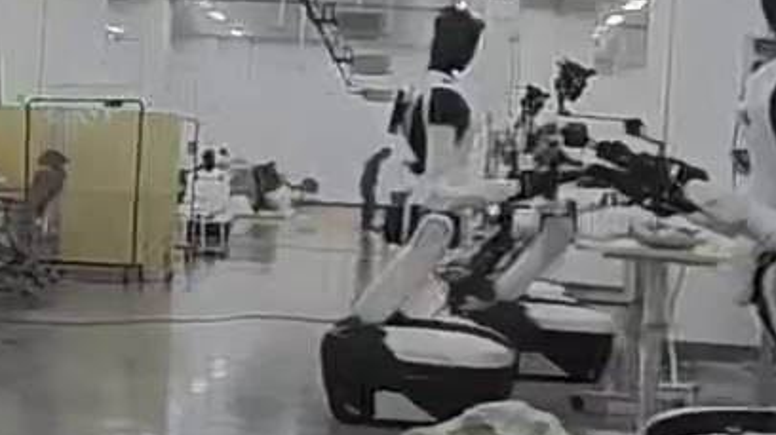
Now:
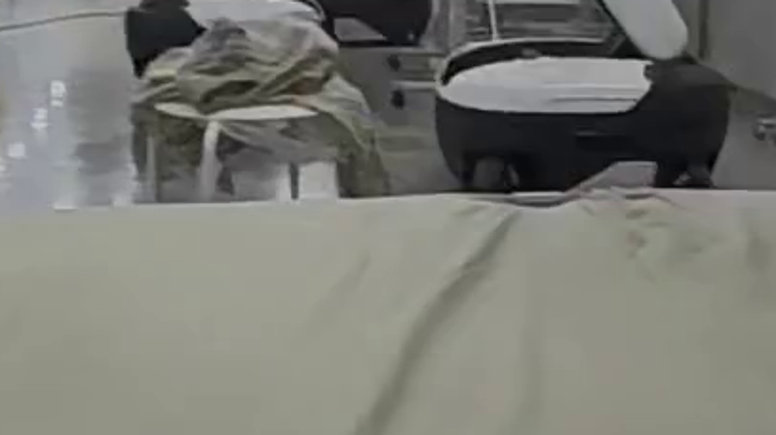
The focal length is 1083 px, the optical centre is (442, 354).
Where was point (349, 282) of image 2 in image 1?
out of view
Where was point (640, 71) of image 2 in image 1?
out of view
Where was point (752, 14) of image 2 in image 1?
out of view
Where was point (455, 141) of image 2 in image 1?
out of view
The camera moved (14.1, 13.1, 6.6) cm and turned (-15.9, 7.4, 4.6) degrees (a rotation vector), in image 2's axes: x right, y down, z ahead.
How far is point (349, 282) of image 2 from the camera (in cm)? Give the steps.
Match in image 1: out of view, so can't triangulate
Depth by eye ≈ 81.1 cm
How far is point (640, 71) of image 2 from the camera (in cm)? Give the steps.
Match in image 1: out of view, so can't triangulate
Depth by eye ≈ 249.5 cm
